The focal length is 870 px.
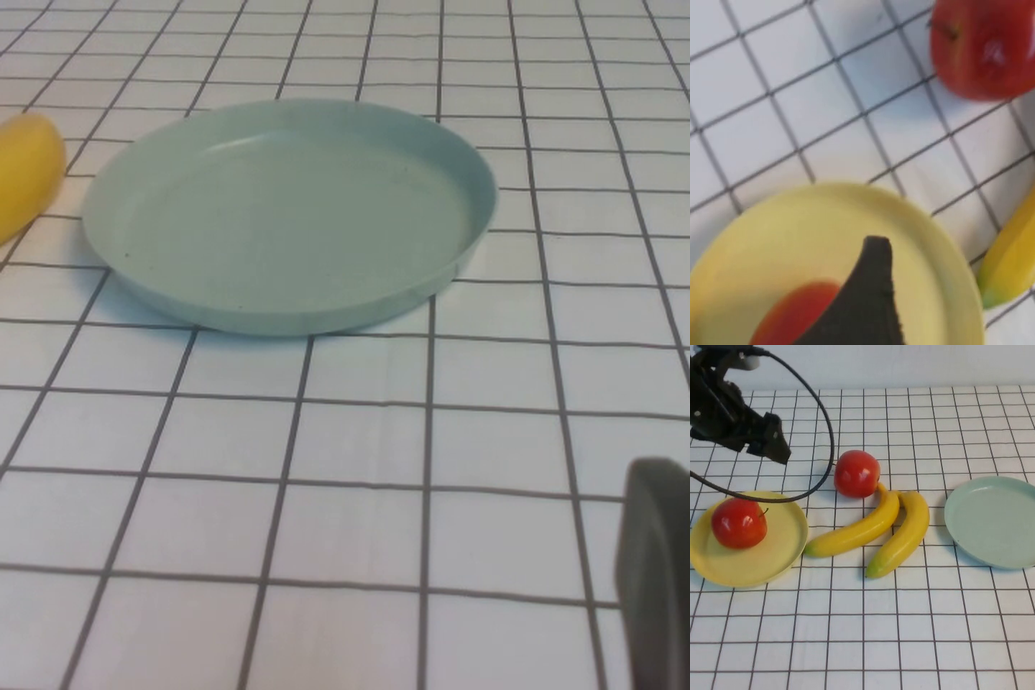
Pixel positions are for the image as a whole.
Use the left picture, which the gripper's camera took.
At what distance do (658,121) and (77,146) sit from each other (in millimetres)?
329

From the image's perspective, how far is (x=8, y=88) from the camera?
55.5 cm

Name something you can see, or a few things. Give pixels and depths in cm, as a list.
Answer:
- blue-green plate [286, 209]: 43.1 cm

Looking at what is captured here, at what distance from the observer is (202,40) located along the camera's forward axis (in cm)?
60.8

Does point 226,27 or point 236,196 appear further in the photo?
point 226,27

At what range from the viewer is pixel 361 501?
29.5 centimetres

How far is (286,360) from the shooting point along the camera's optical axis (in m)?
0.351

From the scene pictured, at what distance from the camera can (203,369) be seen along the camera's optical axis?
348 mm

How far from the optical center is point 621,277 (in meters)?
0.388

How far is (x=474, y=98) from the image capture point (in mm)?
529

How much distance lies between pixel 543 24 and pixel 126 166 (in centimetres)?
33.0

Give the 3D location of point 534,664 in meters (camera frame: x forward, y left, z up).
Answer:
(0.248, -0.054, -0.091)

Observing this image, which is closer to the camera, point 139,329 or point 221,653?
point 221,653

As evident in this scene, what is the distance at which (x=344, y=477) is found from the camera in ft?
0.993

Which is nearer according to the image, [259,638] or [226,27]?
[259,638]

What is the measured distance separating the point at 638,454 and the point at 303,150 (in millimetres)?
255

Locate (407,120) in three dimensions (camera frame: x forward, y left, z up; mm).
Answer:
(469, -33, 120)

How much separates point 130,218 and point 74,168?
0.241ft
